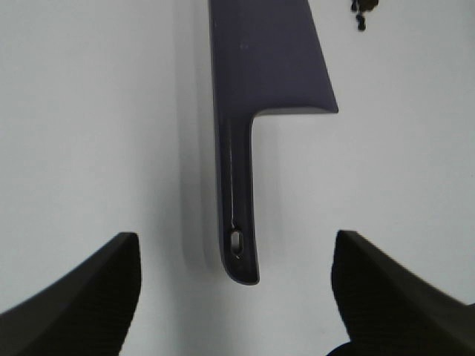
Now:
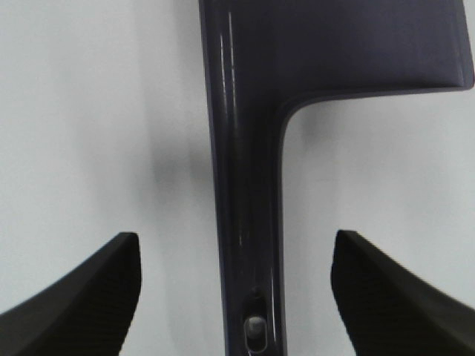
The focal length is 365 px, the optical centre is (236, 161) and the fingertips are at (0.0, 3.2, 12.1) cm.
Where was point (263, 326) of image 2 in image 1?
[240, 237]
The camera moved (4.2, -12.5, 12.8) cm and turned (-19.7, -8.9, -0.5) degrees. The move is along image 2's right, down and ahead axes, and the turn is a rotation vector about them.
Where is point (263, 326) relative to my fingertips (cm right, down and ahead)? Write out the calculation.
Same point in image 1: (240, 237)
Lens distortion: small
Corrected for the turn = (240, 237) rotated by (19.7, 8.9, 0.5) degrees = (297, 110)
Parallax in y = 110 - 326 = -216 px
Pixels from centre = 110 - 161 = -51 px
Depth = (focal length * move down - pixels from centre * move ahead) / parallax = (365 * (-12.5) - (-51) * 12.8) / (-216) = (-4562.5 - (-652.8)) / (-216) = -3909.7 / (-216) = 18.1 cm
Right of the camera = (x - centre x) * depth / focal length = (263 - 236) * 18.1 / 365 = 1.3 cm
Down from the camera = (y - centre y) * depth / focal length = (326 - 161) * 18.1 / 365 = 8.2 cm
From the fingertips = (right, down, depth) - fingertips = (1.3, 8.2, 18.1) - (0.0, 3.2, 12.1) = (1.3, 5.0, 6.0) cm
Would the fingertips close on that exact spot? no
